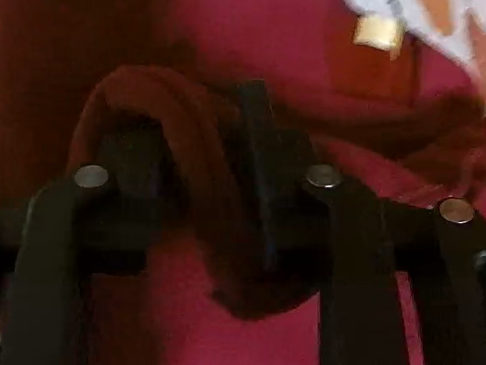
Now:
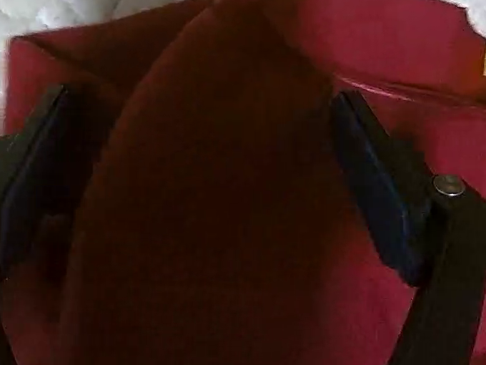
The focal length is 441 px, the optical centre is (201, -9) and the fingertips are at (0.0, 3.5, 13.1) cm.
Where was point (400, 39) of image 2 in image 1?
[287, 8]
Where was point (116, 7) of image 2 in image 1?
out of view
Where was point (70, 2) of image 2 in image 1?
out of view
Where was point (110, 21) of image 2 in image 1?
out of view
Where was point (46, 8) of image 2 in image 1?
out of view
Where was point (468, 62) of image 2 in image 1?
[341, 31]
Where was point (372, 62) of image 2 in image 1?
[265, 28]
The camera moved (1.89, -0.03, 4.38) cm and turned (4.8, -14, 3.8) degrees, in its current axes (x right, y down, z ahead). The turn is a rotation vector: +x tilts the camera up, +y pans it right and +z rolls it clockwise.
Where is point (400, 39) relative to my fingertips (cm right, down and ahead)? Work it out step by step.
Match in image 1: (287, 8)
Lens distortion: too large to triangulate
Depth by eye ~ 17.5 cm
Right of the camera ~ 8.5 cm
Down from the camera ~ 2.0 cm
Offset = (right, down, depth) - fingertips = (8.5, 2.0, 17.5) - (0.0, 3.5, 13.1) = (8.5, -1.5, 4.4) cm
Between the fingers? no
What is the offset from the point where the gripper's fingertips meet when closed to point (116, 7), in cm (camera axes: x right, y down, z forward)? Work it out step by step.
Match in image 1: out of view, so can't triangulate
Depth by eye ~ 16.2 cm
Right of the camera = (x - centre x) * depth / focal length = (116 - 201) * 16.2 / 441 = -3.1 cm
Down from the camera = (y - centre y) * depth / focal length = (7 - (-9)) * 16.2 / 441 = 0.6 cm
Offset = (right, down, depth) - fingertips = (-3.1, 0.6, 16.2) - (0.0, 3.5, 13.1) = (-3.1, -2.9, 3.1) cm
Between the fingers? no
